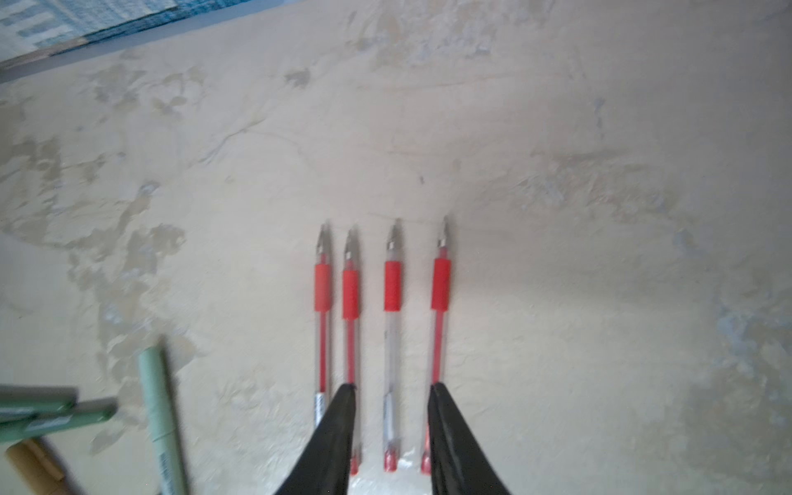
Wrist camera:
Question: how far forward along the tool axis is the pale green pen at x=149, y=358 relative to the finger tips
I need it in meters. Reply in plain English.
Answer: Along the gripper's pointing direction, the pale green pen at x=149, y=358 lies ahead of the fingertips by 0.087m.

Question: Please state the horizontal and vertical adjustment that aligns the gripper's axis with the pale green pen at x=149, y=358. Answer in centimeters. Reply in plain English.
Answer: The alignment correction needed for the pale green pen at x=149, y=358 in the gripper's own frame is 17.5cm to the left and 7.4cm down.

